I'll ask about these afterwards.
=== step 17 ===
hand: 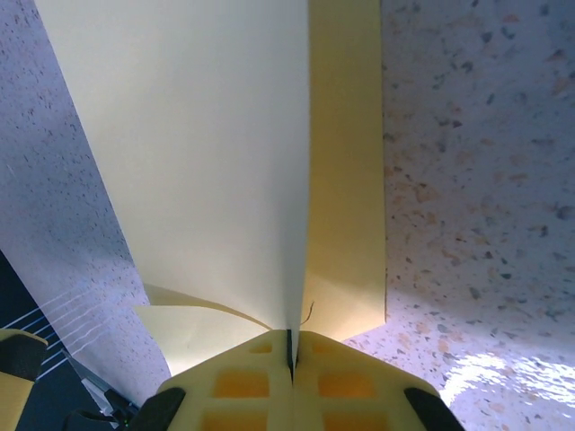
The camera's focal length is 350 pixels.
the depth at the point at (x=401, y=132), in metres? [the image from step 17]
approx. 0.076 m

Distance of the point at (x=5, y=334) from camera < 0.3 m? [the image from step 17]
yes

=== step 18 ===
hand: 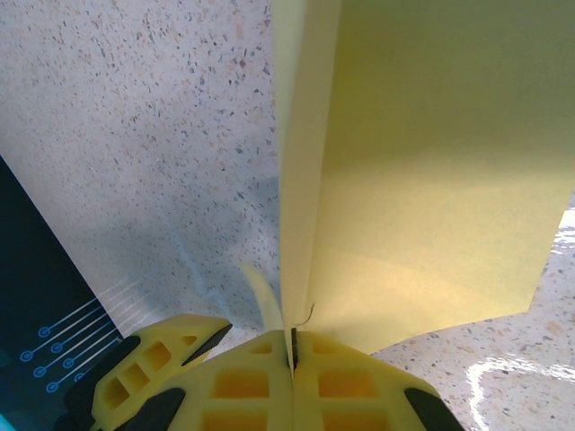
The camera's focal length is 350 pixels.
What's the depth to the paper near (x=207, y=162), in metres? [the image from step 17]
approx. 0.095 m

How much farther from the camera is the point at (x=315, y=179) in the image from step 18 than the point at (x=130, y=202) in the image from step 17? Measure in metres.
0.023 m

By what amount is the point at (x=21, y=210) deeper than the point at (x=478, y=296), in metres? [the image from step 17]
approx. 0.251 m

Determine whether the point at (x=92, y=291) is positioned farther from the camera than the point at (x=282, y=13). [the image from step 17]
yes

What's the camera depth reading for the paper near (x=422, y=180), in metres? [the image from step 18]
approx. 0.113 m

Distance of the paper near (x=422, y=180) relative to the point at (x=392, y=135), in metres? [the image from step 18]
approx. 0.017 m

